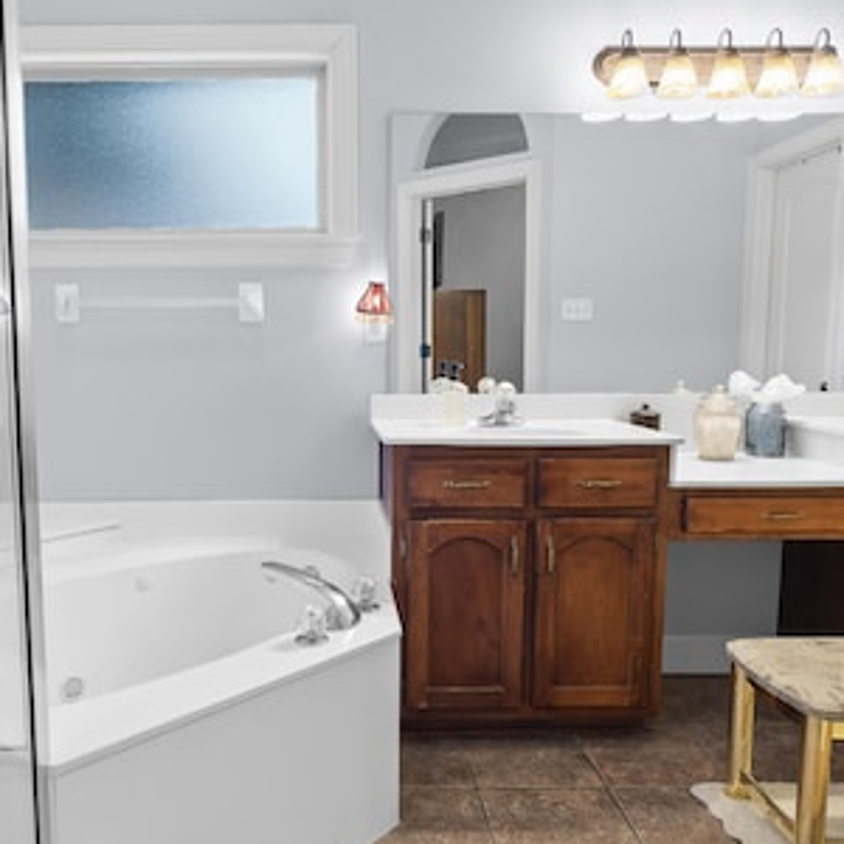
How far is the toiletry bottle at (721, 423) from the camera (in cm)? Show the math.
Edge pixels: (719, 385), (718, 461)
Physical span ≈ 23.5 cm
Span in pixels = √((719 − 718)² + (461 − 385)²) = 76 px
Focal length ≈ 840 px
Distance from the camera = focal length × physical span ÷ span in pixels = 840 × 23.5 ÷ 76 = 259.7 cm
